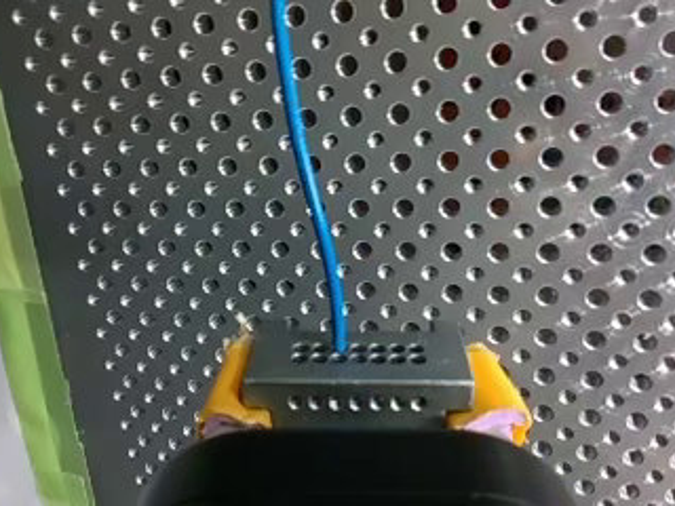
Range to the table at pixel (585, 211)? 0.256 metres
How much distance lies between the table at pixel (585, 211) and the connector at pixel (355, 370), point to point? 0.179 metres
From where the camera is, is the connector at pixel (355, 370) the more distant one compared to the point at (511, 32)? True or false? False
Tell me: the point at (642, 473) or the point at (532, 148), which is nearer the camera? The point at (532, 148)
